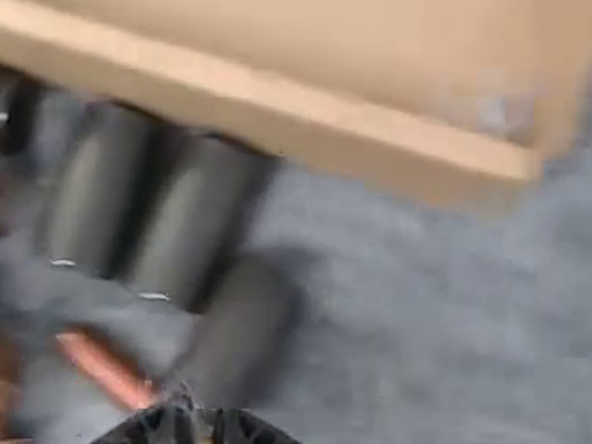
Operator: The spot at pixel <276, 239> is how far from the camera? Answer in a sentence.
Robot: The spot at pixel <276, 239> has a depth from the camera of 170 mm.
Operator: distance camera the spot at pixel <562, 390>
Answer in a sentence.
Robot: Looking through the camera, the spot at pixel <562, 390> is about 163 mm away.
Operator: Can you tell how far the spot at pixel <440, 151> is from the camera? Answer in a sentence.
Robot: The spot at pixel <440, 151> sits 128 mm from the camera.
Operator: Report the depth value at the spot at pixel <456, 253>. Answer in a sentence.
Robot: The depth of the spot at pixel <456, 253> is 168 mm.
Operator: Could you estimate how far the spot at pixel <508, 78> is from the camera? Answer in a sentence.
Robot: The distance between the lens and the spot at pixel <508, 78> is 173 mm.
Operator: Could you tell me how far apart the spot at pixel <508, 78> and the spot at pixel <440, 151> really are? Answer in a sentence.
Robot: The distance separating the spot at pixel <508, 78> and the spot at pixel <440, 151> is roughly 54 mm.
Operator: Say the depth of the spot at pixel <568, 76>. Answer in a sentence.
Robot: The estimated depth of the spot at pixel <568, 76> from the camera is 138 mm.
